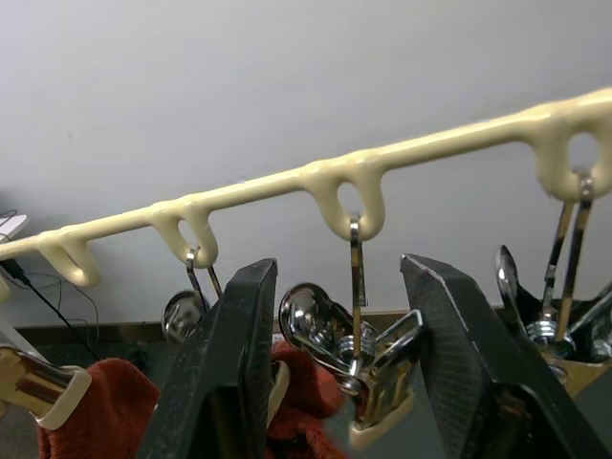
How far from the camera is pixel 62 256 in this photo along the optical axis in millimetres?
123

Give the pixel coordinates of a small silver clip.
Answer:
(357, 358)

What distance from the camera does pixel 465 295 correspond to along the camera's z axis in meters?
0.074

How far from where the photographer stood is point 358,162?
0.299ft

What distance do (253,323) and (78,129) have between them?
977 mm

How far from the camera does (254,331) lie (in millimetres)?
70

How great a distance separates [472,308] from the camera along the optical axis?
2.80 inches

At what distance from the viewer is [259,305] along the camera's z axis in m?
0.077

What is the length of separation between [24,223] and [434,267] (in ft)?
3.474

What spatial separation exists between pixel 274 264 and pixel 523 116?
6.7cm

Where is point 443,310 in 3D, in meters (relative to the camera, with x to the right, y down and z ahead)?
(0.028, 0.017, 0.077)

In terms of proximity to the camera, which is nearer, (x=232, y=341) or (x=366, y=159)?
(x=232, y=341)

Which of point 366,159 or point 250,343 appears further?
point 366,159

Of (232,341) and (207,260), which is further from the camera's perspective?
(207,260)

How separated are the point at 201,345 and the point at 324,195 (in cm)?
4.8

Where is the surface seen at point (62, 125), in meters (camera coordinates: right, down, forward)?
(-0.569, -0.237, 0.860)

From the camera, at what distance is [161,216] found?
4.29 inches

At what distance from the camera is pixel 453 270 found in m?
0.085
